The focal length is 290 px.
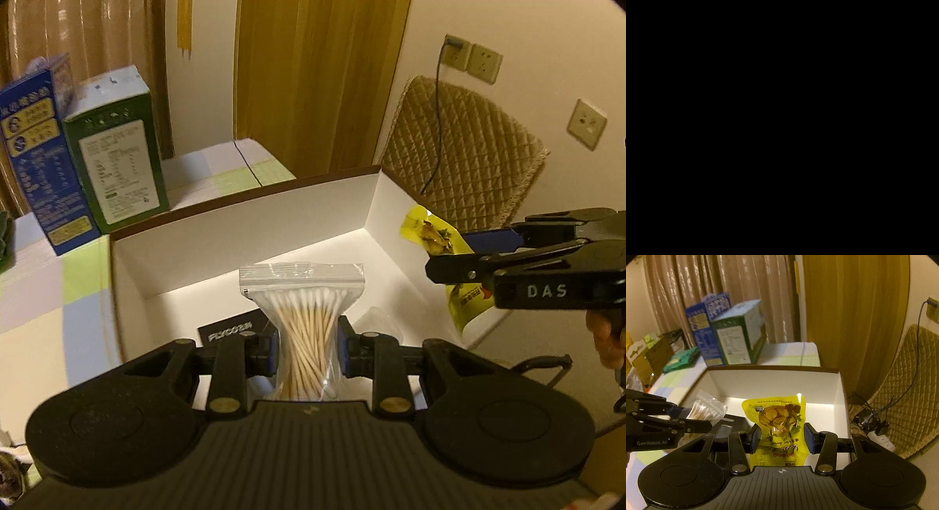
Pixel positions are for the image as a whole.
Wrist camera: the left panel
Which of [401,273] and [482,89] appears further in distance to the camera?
[482,89]

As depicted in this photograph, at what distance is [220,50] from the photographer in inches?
20.21

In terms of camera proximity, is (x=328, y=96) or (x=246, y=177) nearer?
(x=246, y=177)

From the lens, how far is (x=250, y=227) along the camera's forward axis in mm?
328

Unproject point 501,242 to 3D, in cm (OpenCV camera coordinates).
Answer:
(15.0, -0.7, 19.5)

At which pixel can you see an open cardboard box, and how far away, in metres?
[250, 219], 0.319 metres

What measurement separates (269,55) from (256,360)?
1.973 ft

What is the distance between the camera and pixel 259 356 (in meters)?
0.101

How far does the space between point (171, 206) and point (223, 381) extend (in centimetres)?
43.5

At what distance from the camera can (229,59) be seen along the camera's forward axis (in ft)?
1.632

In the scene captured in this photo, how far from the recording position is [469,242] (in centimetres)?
21.5

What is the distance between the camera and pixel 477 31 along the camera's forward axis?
0.477m

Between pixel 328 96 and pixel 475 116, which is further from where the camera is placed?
pixel 328 96

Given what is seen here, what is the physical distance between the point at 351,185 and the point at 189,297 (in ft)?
0.807

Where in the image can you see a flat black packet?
(229, 330)

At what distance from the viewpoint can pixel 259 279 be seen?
0.165m

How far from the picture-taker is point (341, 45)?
0.575 metres

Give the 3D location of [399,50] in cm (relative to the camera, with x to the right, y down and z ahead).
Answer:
(26.2, -58.9, 68.1)

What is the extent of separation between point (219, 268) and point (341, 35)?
60.2 centimetres
